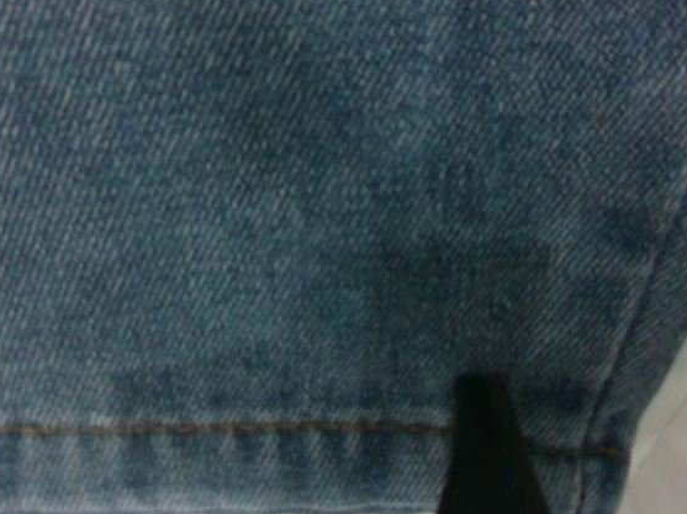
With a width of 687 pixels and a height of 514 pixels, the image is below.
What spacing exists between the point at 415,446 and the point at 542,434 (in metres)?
0.02

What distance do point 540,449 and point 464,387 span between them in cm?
1.7

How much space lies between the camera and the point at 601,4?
9.7 cm

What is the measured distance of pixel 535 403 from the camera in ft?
0.39

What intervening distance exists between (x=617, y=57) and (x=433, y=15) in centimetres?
2.5

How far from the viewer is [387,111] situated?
0.10 metres

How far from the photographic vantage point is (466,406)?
0.374 ft

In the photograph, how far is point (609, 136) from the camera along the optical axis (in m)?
0.10

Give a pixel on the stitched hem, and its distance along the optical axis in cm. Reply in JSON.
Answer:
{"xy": [217, 448], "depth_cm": 12.5}

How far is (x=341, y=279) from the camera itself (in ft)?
0.37

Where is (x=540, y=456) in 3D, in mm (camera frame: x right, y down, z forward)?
(32, 32, 123)

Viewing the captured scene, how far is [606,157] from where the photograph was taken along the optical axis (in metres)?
0.11

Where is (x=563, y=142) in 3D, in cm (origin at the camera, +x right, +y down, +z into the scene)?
(3.0, -1.6, 10.5)

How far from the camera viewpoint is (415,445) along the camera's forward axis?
4.86 inches
